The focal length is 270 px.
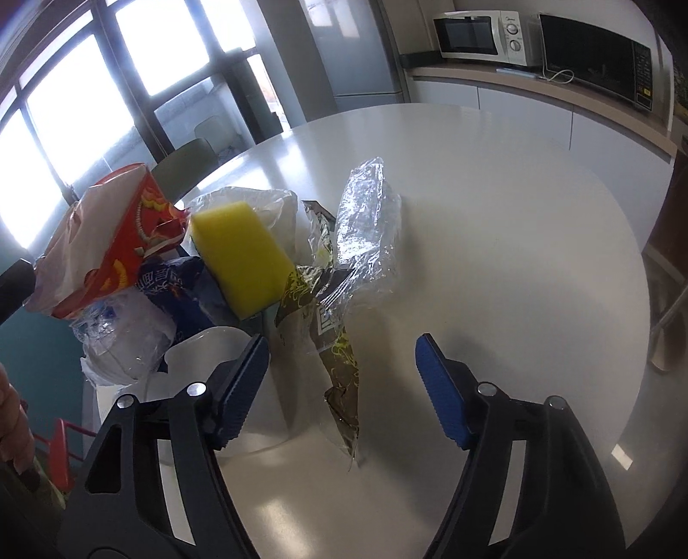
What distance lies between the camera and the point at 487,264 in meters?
0.177

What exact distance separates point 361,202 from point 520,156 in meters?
0.244

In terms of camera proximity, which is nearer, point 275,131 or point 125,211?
point 125,211

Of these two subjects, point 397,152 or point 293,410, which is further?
point 397,152

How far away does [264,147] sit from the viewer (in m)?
0.557

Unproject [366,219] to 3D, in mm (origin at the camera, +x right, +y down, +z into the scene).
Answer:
(17, -37, 183)

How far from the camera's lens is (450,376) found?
0.262ft

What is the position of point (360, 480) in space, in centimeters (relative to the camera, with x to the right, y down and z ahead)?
(1.0, 11.2, 10.9)

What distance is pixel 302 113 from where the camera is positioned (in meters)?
1.505

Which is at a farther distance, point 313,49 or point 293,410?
point 313,49

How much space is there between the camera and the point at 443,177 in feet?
0.878

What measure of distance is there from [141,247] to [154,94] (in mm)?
2045

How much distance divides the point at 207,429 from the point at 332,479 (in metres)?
0.092

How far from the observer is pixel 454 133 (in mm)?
344

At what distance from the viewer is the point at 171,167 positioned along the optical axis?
120.8 centimetres

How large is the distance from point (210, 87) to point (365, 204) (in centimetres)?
215.8

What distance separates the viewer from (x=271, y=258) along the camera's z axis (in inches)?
7.71

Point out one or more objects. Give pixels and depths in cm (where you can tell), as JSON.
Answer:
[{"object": "yellow sponge", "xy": [241, 254], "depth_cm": 18.7}, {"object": "crinkled clear wrapper", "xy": [365, 215]}, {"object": "brown-and-yellow wrapper", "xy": [339, 366], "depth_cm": 12.9}]
